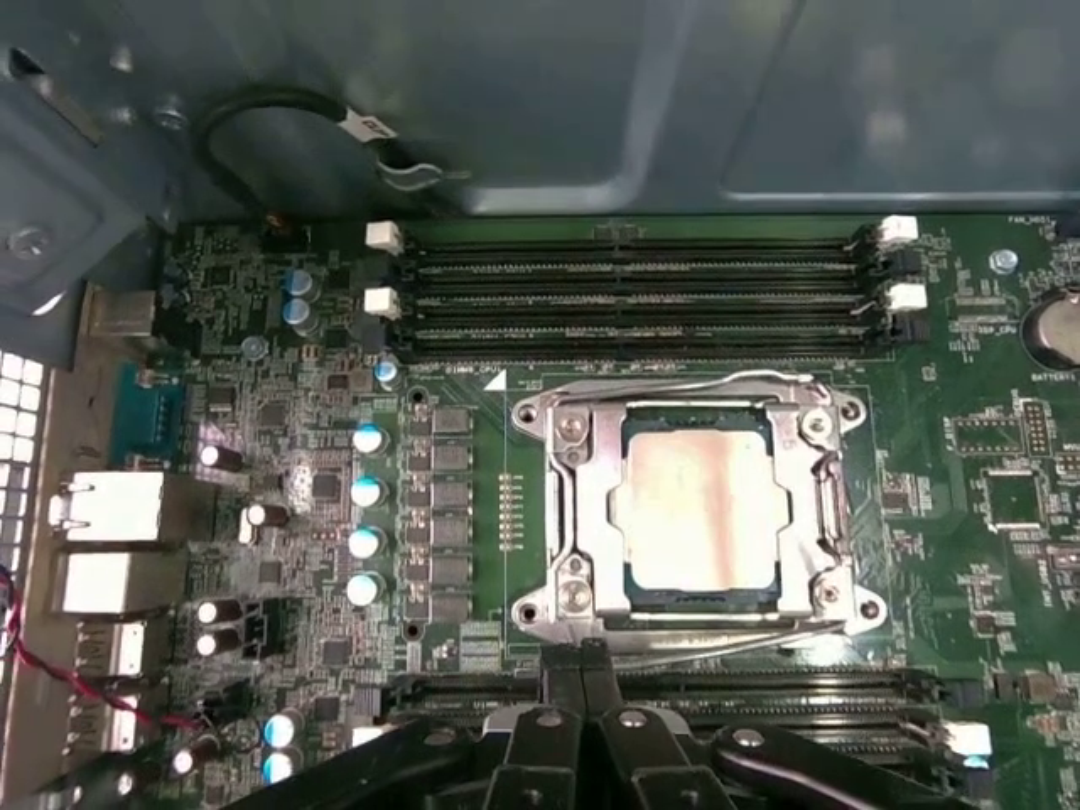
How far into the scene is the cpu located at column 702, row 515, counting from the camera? 18.1 cm
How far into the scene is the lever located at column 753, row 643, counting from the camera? 18.0 cm
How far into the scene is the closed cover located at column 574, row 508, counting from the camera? 18.5 cm
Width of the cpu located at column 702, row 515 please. 4.9 cm
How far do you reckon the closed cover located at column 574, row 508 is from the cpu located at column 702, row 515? 3.5 cm
